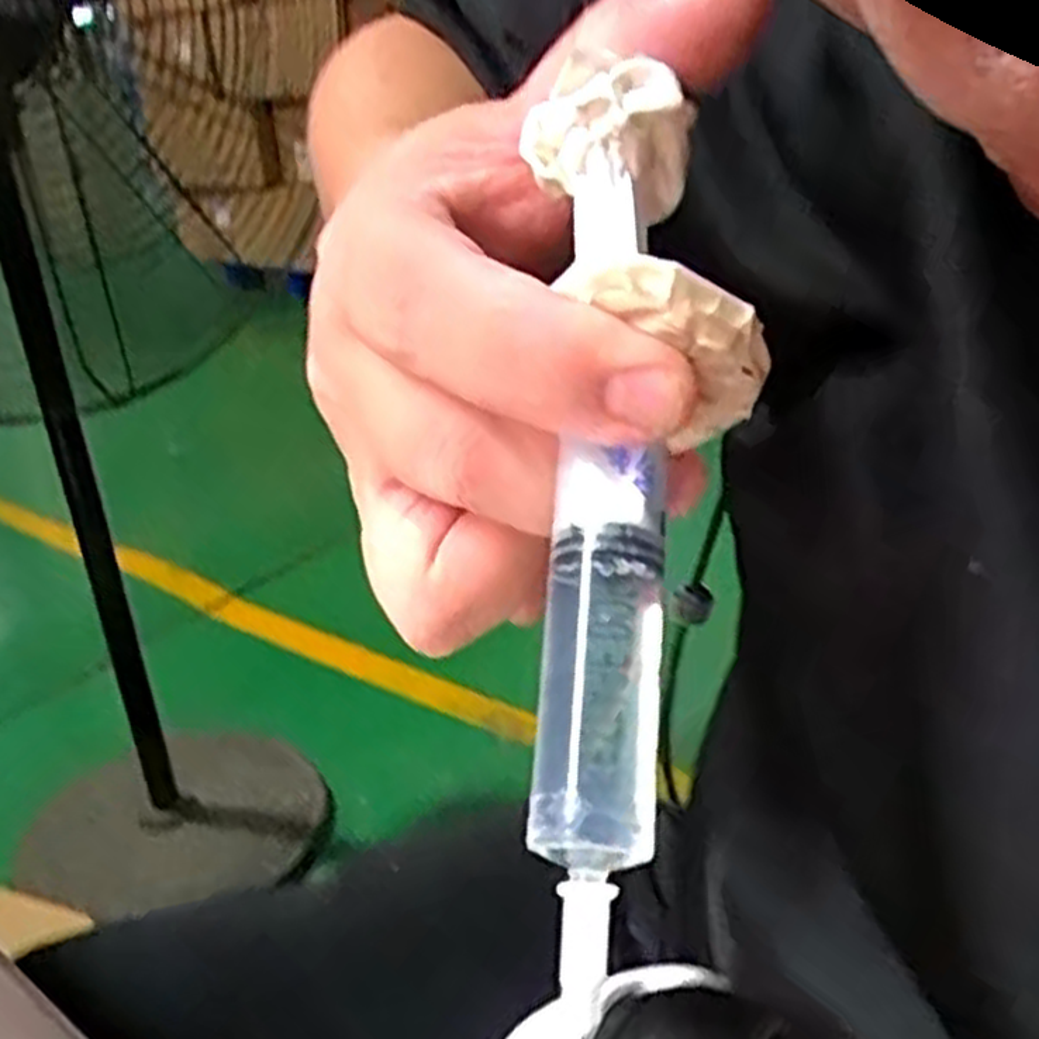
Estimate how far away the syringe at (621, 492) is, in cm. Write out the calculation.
Edges: (579, 47), (597, 990)
Real span ~ 13.4 cm
Apparent span = sqrt((597 - 579)**2 + (990 - 47)**2) = 943 px
Focal length ~ 1070 px
Depth = focal length * real span / apparent span = 1070 * 13.4 / 943 = 15.2 cm
